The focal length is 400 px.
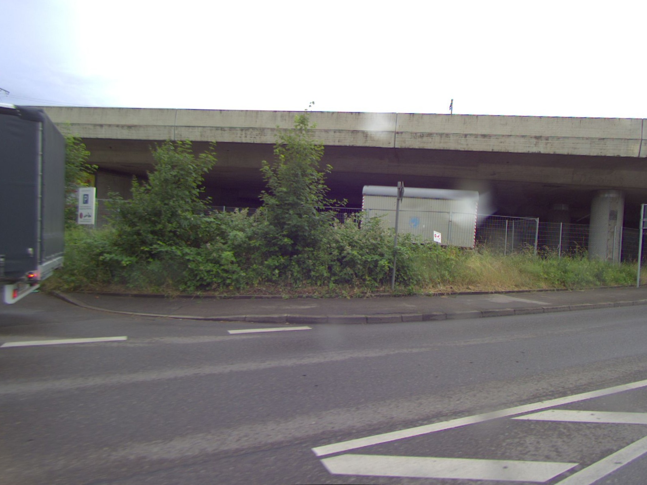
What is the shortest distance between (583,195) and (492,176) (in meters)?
8.54

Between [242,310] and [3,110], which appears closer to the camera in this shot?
[3,110]

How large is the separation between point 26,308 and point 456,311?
8637 millimetres

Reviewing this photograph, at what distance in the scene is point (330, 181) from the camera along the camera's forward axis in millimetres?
29790

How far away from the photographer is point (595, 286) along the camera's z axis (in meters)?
13.4

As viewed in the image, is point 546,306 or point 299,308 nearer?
point 299,308

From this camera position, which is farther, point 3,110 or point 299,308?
point 299,308

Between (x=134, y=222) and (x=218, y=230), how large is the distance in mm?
2078

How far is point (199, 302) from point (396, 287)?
4.90 meters

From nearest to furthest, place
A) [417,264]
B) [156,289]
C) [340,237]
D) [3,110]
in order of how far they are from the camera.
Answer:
[3,110] < [156,289] < [340,237] < [417,264]

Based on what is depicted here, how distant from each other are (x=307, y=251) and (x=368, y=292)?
1.87 meters

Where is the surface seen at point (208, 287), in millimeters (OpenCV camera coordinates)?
(-2755, 1054, 9670)

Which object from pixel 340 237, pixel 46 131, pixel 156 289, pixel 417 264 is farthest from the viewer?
pixel 417 264

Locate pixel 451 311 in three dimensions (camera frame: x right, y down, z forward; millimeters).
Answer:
(2771, 1436, 8503)

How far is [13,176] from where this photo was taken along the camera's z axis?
6053 millimetres

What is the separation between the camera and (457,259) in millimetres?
12025

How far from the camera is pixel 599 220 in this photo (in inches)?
852

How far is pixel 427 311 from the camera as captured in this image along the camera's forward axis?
8.26 m

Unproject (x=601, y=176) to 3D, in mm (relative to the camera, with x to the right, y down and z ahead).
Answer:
(14927, -3429, 20753)

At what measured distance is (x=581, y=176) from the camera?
2101cm

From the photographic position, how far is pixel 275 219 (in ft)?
35.7

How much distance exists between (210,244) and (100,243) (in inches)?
99.4

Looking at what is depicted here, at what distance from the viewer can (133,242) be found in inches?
401
